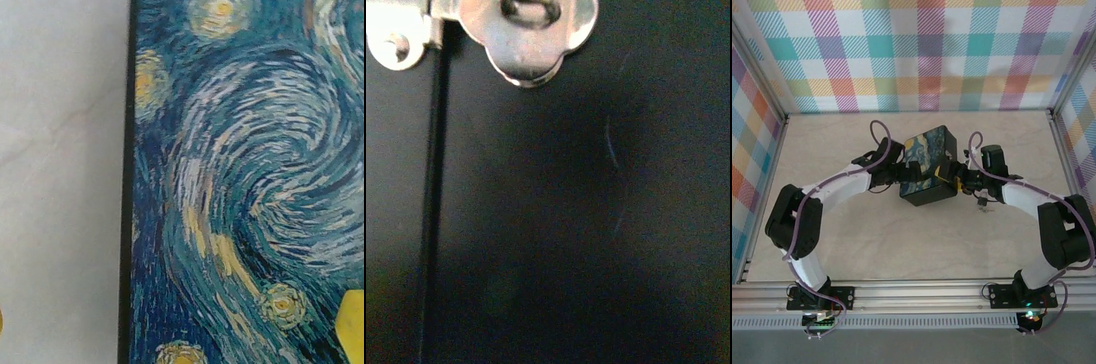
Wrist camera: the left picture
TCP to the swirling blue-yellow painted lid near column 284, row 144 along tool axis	29 mm
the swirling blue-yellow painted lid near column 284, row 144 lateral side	Right
